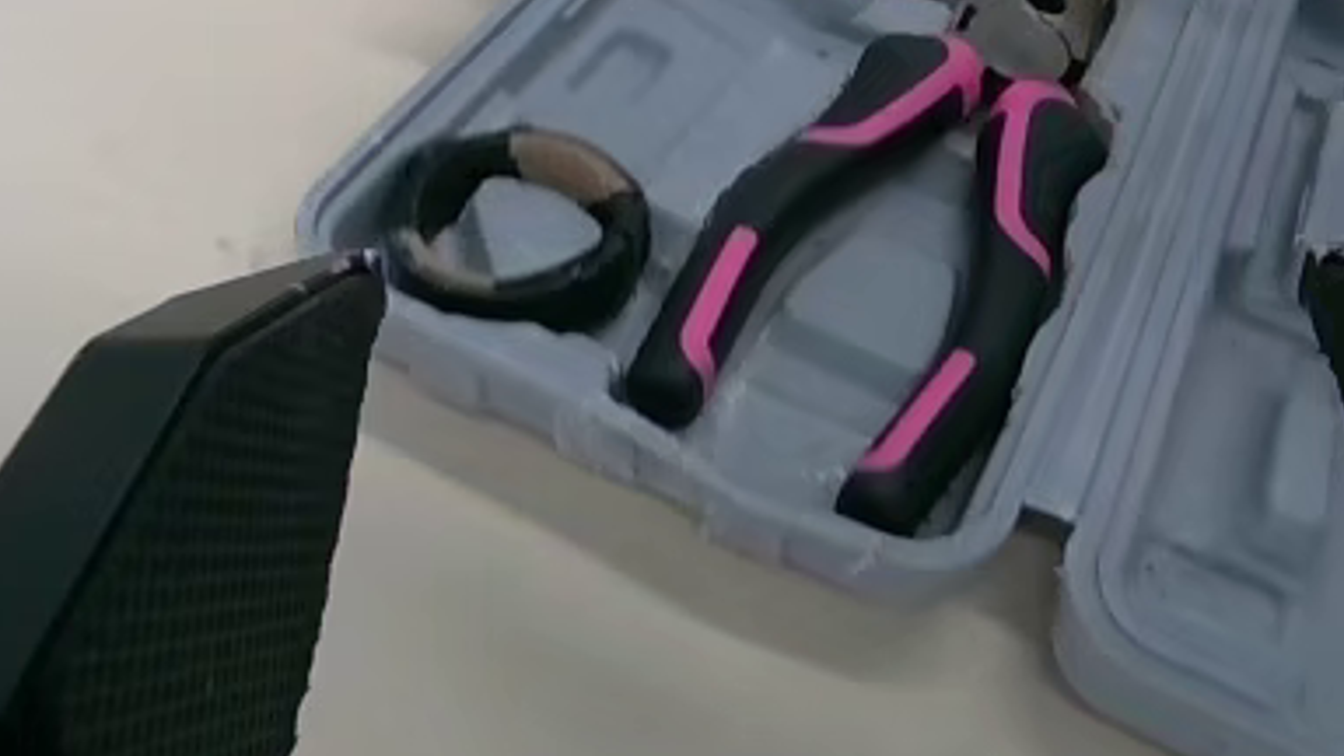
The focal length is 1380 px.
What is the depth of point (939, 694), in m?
0.197
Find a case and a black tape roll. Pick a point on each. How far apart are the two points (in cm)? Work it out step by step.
Case: pixel (1317, 92), depth ≈ 28.4 cm
Black tape roll: pixel (579, 292), depth ≈ 22.1 cm
Difference in the image plane ≈ 15.0 cm
Depth difference = 28.4 − 22.1 = 6.3 cm
Total distance = √(difference in the image plane² + depth difference²) = √(15.0² + 6.3²) = 16.3 cm
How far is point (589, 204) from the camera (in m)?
0.240
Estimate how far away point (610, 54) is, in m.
0.270
